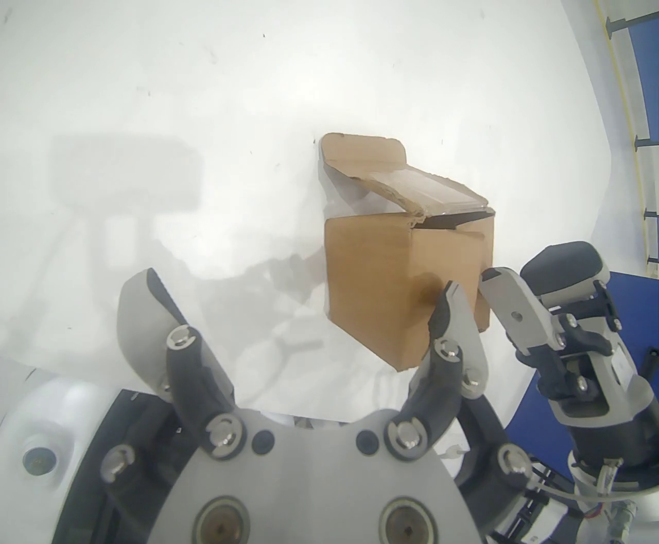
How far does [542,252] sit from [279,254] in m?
0.236

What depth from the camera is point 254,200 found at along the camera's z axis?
0.518 ft

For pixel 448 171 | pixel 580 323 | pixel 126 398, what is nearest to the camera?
pixel 126 398

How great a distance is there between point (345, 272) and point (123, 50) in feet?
0.562

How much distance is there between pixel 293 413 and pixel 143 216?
183 mm

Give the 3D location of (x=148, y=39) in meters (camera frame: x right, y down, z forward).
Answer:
(-0.090, -0.121, 0.117)

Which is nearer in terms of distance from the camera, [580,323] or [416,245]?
[416,245]

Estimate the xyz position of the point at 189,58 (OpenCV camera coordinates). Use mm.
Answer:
(-72, -117, 127)

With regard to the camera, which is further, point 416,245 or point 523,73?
point 523,73

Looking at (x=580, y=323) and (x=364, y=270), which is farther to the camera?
(x=580, y=323)

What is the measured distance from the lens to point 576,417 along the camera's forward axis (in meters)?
0.130

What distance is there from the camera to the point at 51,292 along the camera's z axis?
0.120 metres

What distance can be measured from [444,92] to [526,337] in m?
0.213

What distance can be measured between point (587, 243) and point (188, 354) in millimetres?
283

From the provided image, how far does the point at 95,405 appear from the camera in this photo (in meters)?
0.138

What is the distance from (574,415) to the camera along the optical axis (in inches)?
5.13

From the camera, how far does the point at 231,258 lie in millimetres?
159

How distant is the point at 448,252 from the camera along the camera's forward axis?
0.409ft

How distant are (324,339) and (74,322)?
0.160 meters

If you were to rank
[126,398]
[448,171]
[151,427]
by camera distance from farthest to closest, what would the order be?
[448,171] → [126,398] → [151,427]

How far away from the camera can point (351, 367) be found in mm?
224

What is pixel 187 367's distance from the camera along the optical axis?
7.5 centimetres

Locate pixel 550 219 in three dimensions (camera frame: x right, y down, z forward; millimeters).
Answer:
(345, -78, 351)
